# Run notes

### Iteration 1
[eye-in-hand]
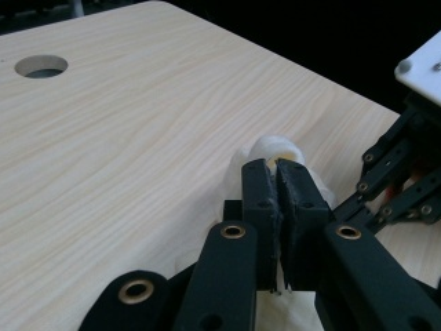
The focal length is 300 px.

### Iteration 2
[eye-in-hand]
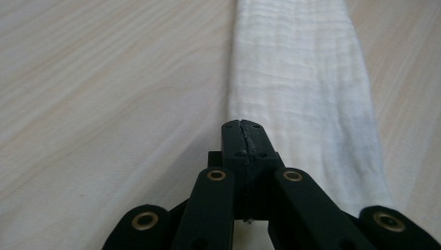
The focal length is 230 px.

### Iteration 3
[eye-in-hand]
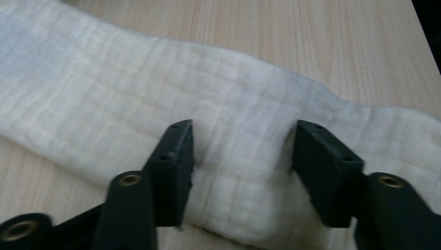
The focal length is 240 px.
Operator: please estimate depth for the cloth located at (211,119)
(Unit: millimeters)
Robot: 99
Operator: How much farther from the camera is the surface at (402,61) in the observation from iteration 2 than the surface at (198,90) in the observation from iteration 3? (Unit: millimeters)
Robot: 58
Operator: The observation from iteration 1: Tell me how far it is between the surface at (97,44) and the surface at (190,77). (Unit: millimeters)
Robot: 131
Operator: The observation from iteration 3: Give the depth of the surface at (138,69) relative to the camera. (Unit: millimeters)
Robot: 128
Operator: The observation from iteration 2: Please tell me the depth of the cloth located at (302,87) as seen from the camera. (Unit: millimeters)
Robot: 145
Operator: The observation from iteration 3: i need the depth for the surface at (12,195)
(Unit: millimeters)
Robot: 106
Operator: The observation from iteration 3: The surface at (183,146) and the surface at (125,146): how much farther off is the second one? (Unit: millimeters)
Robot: 34
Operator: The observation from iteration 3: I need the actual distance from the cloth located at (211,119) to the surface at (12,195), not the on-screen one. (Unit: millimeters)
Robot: 96
